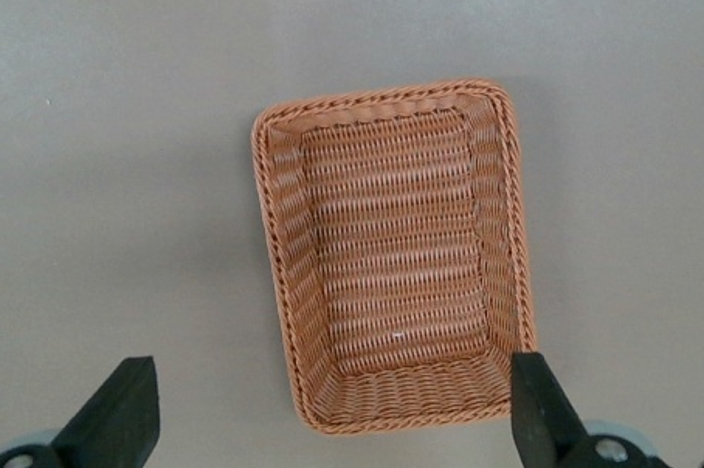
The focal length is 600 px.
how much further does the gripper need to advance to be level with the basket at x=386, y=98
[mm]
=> I'd say 416mm.
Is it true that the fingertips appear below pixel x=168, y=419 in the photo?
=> No.
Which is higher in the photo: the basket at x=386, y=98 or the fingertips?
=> In the photo, the basket at x=386, y=98 appears higher than the fingertips.
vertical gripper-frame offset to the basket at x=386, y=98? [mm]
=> Go 58mm up.
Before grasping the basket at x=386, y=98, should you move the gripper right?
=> yes
